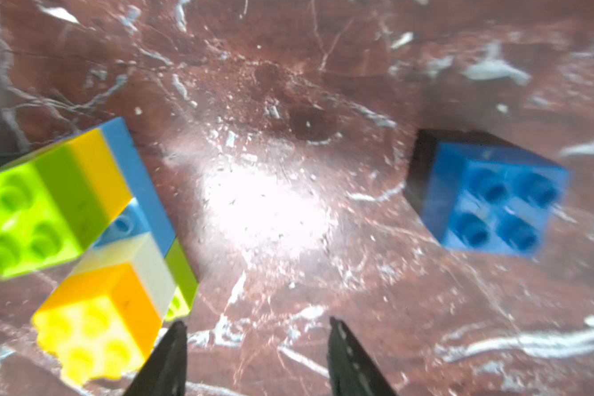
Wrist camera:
1. Robot, is the lime green brick located at (30, 214) under 100 millimeters from your finger tips?
A: No
B: Yes
B
2. What's the fingertip-to-target distance if the target is the yellow brick located at (98, 323)?
A: 270 millimeters
B: 56 millimeters
C: 123 millimeters
D: 590 millimeters
B
